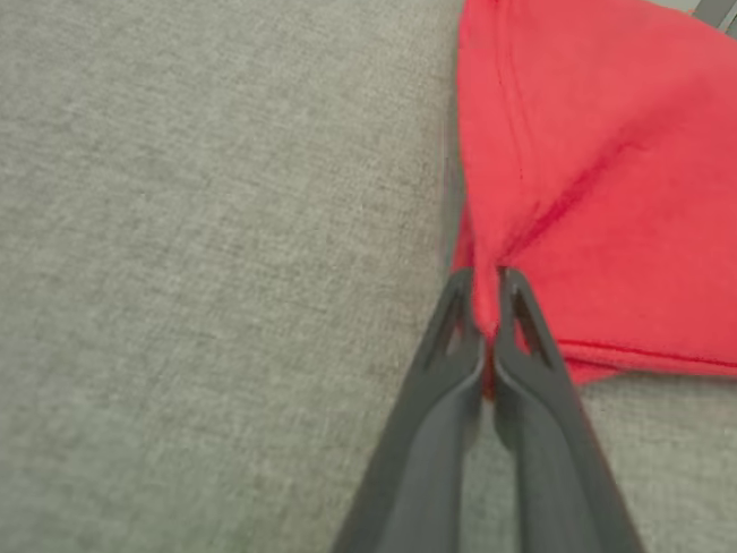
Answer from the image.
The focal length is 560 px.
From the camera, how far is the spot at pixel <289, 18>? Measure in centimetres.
17.2
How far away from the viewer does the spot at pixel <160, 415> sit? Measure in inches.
4.0
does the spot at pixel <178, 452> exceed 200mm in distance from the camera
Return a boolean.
false
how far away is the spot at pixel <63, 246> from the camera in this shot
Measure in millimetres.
118
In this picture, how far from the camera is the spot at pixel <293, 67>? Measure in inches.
6.2
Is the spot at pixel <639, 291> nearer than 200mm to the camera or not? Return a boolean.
true
